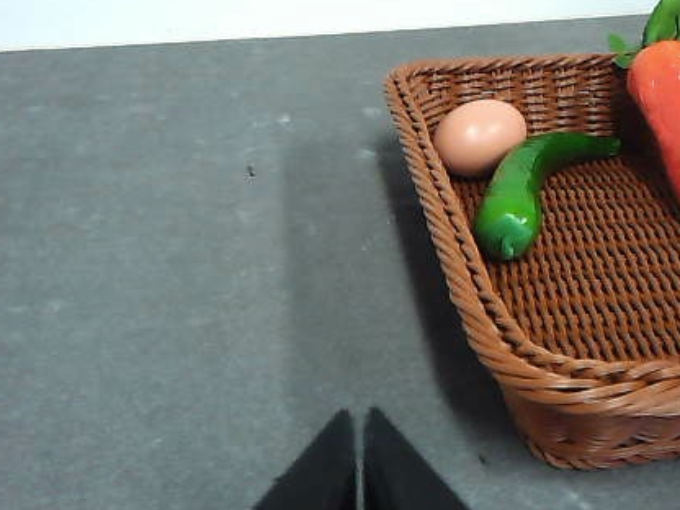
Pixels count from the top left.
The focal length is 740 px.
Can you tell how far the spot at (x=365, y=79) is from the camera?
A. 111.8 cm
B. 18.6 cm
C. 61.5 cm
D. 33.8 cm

C

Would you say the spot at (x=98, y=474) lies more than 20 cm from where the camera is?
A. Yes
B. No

A

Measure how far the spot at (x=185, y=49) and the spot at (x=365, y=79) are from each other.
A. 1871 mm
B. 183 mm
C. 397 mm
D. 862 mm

B

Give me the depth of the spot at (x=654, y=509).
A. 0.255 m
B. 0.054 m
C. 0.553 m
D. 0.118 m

A

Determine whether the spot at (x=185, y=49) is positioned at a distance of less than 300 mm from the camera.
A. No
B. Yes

A

